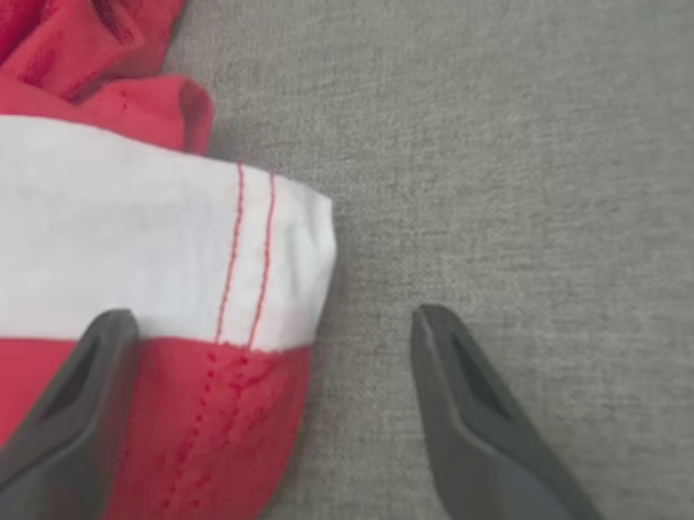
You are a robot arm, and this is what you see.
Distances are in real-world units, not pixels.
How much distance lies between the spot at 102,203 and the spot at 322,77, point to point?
around 0.058 m

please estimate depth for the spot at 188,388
around 0.103 m

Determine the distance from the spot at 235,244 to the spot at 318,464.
around 0.040 m

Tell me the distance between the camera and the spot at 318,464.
around 0.114 m

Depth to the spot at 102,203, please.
around 0.108 m

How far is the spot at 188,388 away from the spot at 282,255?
around 0.025 m

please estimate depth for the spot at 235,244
around 0.105 m

